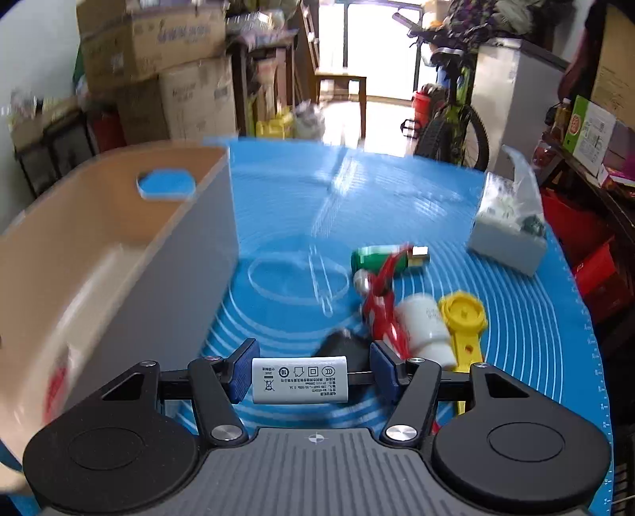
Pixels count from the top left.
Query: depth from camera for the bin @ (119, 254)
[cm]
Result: 29.9 centimetres
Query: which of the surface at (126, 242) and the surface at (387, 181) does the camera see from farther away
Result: The surface at (387, 181)
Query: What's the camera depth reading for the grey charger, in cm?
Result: 11.6 centimetres
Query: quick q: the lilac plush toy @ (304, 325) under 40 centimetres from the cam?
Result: Not in frame
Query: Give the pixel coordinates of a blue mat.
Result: (397, 206)
